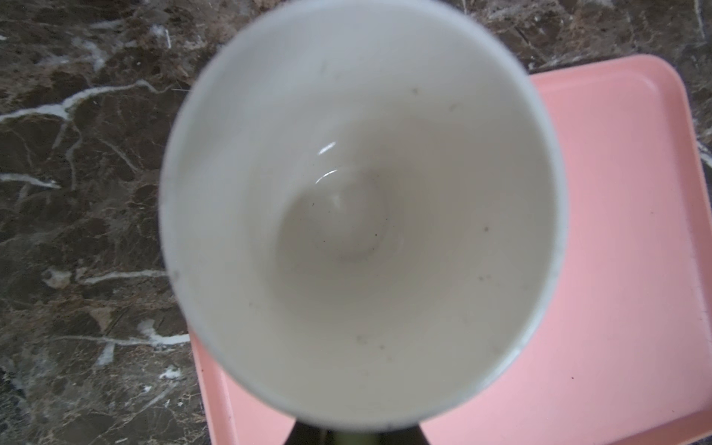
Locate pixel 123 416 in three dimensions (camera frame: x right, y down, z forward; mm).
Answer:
(-152, 119, 162)

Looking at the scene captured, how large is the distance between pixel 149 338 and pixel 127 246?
59 millimetres

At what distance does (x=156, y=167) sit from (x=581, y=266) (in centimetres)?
31.4

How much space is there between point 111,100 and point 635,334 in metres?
0.411

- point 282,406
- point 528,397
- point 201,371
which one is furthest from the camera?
point 528,397

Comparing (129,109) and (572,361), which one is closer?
(129,109)

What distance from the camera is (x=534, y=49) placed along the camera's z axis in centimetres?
19.9

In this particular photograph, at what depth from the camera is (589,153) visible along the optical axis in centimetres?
19.7

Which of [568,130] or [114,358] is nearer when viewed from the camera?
[114,358]

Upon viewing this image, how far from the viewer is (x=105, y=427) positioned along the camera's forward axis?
0.526 ft

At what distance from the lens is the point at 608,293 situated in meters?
0.194

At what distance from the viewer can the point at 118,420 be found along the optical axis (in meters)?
0.161

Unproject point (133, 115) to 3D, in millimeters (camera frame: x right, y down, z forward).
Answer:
(-151, -68, 169)

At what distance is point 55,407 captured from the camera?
0.518 feet

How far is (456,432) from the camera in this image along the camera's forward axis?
0.179 meters

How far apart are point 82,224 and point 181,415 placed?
0.135 m

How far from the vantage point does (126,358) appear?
0.163 meters

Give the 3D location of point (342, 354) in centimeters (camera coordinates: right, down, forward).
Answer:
(-0.4, 3.3, 6.7)

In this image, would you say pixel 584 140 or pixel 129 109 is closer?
pixel 129 109

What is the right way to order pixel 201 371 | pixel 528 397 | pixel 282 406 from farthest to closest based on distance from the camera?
pixel 528 397
pixel 201 371
pixel 282 406

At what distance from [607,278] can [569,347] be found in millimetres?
57

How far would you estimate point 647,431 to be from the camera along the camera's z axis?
19.3cm

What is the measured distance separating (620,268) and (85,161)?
391 millimetres
